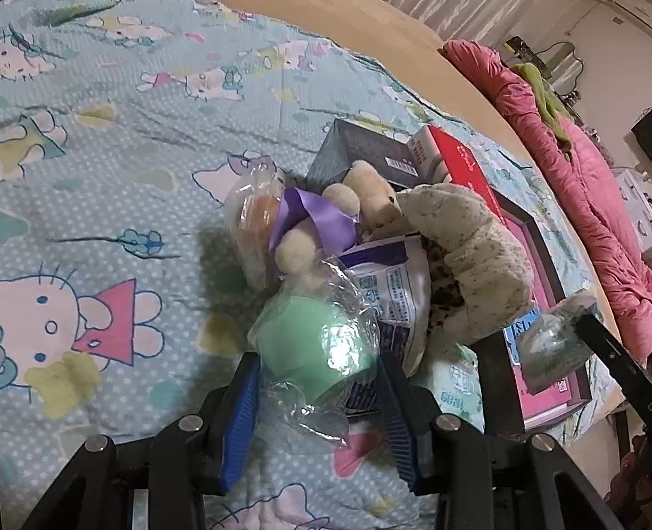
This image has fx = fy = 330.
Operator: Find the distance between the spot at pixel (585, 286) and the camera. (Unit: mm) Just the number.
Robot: 539
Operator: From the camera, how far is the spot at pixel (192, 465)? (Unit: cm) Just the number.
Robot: 6.1
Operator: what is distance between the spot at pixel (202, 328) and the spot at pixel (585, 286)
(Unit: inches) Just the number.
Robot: 28.6
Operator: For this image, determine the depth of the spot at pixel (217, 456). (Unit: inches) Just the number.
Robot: 2.5
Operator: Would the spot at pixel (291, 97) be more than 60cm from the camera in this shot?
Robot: No
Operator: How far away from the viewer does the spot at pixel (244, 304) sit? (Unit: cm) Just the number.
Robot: 19.0
